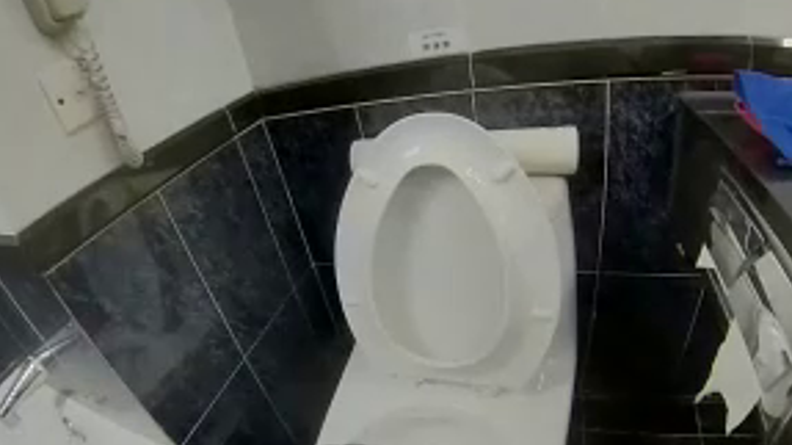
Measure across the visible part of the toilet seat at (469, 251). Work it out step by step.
Actual size ≈ 33.5 cm
Edge pixels: (336, 233), (558, 264)
Size in the image = √((558 − 336)² + (264 − 233)²) = 224 px
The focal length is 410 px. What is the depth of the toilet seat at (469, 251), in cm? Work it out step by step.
Distance from the camera = focal length × actual size ÷ size in the image = 410 × 33.5 ÷ 224 = 61.3 cm
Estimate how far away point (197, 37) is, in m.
0.726
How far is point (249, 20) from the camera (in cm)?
79.2
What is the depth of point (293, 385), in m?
1.049
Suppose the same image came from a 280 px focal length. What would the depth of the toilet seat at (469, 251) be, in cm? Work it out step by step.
Distance from the camera = focal length × actual size ÷ size in the image = 280 × 33.5 ÷ 224 = 41.9 cm
